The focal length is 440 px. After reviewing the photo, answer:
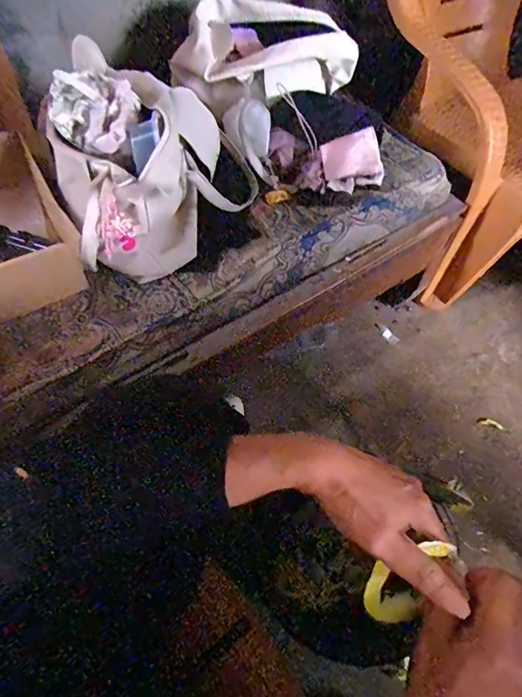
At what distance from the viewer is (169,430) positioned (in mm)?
689

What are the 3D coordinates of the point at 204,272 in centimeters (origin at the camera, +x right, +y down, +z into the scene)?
(-8.7, -11.5, 66.4)

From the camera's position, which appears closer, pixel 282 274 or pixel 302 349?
pixel 282 274

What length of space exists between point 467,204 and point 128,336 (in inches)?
26.17

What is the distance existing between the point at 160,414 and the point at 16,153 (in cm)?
51.6

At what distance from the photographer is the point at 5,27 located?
735 millimetres

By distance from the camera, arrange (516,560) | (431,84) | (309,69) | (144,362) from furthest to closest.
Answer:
1. (431,84)
2. (516,560)
3. (309,69)
4. (144,362)

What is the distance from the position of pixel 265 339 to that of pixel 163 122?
1.150 ft

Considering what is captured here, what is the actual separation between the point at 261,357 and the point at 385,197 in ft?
1.168

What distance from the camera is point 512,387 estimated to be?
1.009 metres

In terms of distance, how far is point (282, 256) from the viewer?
692mm

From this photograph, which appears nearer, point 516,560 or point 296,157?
point 296,157

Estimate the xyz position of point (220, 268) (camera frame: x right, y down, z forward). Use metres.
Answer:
(-0.062, -0.122, 0.665)

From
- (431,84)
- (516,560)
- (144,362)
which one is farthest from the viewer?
(431,84)

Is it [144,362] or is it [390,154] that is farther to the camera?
[390,154]

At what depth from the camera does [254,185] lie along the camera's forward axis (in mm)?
749

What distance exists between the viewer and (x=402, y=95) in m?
1.018

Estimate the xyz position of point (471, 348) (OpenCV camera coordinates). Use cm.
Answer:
(50.9, 0.1, 105.6)

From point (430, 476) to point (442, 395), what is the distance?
0.189 metres

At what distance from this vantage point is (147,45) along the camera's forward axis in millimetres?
909

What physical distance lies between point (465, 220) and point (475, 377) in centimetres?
36.6

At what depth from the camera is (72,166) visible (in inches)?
24.29

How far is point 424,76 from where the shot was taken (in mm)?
985
